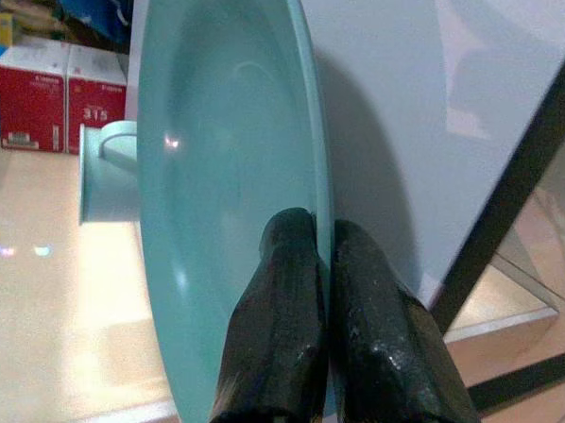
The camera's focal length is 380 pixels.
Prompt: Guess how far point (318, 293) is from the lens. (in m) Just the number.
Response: 0.065

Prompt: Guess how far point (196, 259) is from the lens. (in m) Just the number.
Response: 0.232

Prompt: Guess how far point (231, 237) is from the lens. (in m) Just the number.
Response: 0.183

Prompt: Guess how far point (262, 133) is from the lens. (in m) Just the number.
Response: 0.138

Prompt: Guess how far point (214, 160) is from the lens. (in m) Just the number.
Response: 0.189

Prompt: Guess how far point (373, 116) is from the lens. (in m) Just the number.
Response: 0.118

